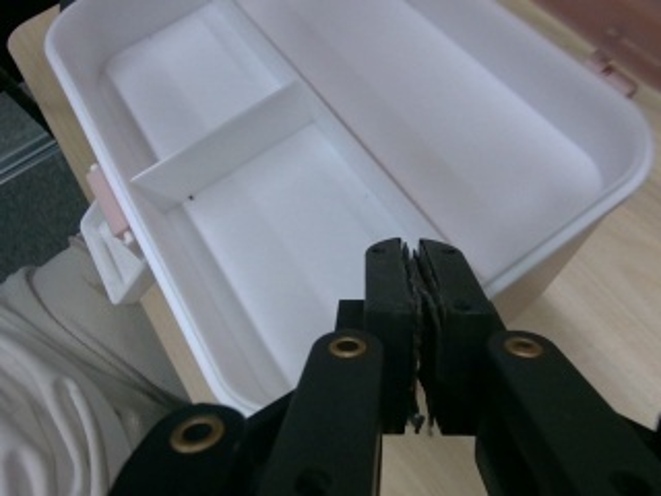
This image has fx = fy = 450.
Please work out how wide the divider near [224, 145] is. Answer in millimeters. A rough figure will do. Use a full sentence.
The physical width of the divider near [224, 145] comes out to 19 mm.
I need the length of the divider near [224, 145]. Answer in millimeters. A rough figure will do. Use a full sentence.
The longest side of the divider near [224, 145] is approximately 69 mm.
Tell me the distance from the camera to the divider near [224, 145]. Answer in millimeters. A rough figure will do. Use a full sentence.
The camera sees the divider near [224, 145] at a depth of 178 mm.
